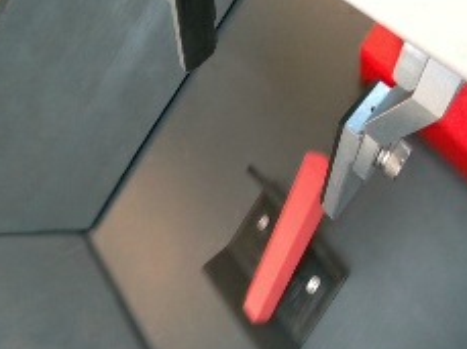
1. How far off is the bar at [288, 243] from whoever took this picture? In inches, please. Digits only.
11.1
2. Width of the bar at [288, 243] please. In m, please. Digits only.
0.033
